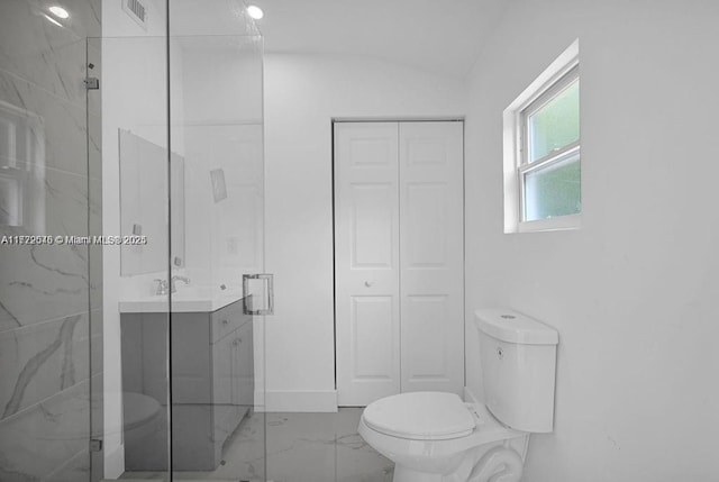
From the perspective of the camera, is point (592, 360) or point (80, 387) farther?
point (592, 360)

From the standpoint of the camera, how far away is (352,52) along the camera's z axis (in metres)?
3.07

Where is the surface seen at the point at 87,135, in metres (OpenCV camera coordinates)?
(-0.52, -0.20, 0.86)

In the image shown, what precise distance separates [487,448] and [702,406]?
1004 mm

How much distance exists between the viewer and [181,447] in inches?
44.3

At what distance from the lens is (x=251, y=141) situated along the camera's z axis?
161cm

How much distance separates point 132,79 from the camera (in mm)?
963

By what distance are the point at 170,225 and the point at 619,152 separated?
4.09ft

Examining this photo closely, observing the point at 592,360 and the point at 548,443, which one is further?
the point at 548,443

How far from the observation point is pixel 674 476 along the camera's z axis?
1092mm

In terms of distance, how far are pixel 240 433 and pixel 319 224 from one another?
6.02 ft

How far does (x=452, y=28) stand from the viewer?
2547mm

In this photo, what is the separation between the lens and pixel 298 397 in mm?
3146

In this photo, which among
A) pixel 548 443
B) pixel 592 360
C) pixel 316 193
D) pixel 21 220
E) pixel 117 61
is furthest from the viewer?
pixel 316 193

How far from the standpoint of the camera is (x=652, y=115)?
1165 millimetres

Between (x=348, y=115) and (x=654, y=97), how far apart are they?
2216 millimetres

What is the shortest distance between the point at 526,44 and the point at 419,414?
1.67 meters

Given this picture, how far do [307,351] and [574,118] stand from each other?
222 centimetres

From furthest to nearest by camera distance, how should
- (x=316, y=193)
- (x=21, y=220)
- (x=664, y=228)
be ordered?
(x=316, y=193) > (x=664, y=228) > (x=21, y=220)

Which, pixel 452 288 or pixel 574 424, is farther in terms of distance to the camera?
pixel 452 288

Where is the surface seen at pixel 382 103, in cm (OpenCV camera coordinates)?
(16, -96, 315)

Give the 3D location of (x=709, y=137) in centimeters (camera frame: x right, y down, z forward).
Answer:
(76, -22, 98)

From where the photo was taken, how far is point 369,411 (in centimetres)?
192
